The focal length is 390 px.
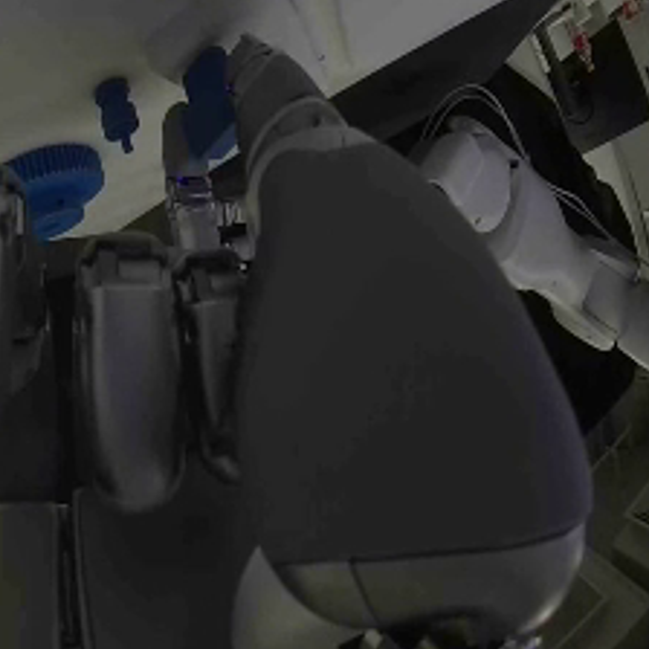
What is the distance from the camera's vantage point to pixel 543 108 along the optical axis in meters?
1.148

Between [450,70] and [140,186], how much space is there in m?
0.317

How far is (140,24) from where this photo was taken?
0.307 ft

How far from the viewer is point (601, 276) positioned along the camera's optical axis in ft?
1.513

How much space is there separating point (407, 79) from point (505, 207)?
14.8 cm

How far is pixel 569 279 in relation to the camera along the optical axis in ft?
1.484

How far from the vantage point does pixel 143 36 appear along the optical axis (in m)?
0.100

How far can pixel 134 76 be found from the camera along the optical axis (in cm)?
11.7

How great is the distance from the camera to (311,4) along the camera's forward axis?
12.9 centimetres

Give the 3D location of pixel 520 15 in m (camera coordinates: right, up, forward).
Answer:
(0.188, 0.211, 0.282)

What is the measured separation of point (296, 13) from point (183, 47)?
0.045 m

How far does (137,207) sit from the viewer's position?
0.273 metres

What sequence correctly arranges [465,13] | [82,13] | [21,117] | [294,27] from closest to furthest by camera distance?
[82,13] < [21,117] < [294,27] < [465,13]

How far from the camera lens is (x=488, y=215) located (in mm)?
359

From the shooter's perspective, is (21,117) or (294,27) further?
(294,27)

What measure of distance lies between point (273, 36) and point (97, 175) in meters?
0.097

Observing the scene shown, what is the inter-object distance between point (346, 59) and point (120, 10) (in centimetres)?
14.4

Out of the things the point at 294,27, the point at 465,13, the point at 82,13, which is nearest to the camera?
the point at 82,13

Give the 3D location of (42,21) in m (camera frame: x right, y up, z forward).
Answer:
(-0.074, 0.060, 0.069)

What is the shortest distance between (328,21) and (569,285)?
44.7 centimetres

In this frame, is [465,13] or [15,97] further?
[465,13]

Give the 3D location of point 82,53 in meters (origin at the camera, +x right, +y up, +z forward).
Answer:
(-0.074, 0.064, 0.090)
